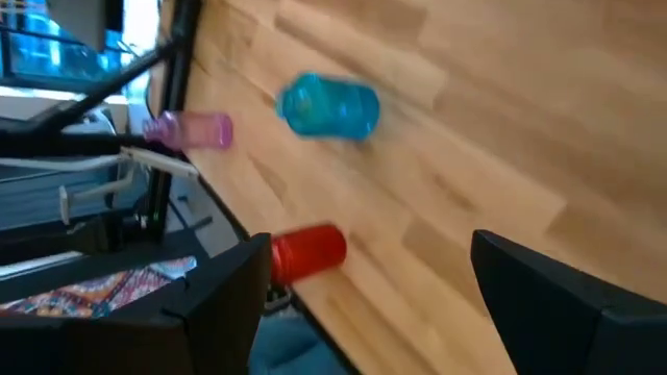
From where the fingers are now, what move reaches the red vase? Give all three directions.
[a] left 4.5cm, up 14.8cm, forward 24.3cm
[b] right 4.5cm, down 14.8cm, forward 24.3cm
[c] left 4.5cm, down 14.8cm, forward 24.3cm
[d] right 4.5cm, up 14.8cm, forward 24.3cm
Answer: c
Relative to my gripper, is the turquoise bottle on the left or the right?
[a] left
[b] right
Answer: a
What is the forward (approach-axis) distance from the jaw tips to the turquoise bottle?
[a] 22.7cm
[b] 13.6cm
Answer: a
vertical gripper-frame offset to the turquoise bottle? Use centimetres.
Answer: up 1.5cm
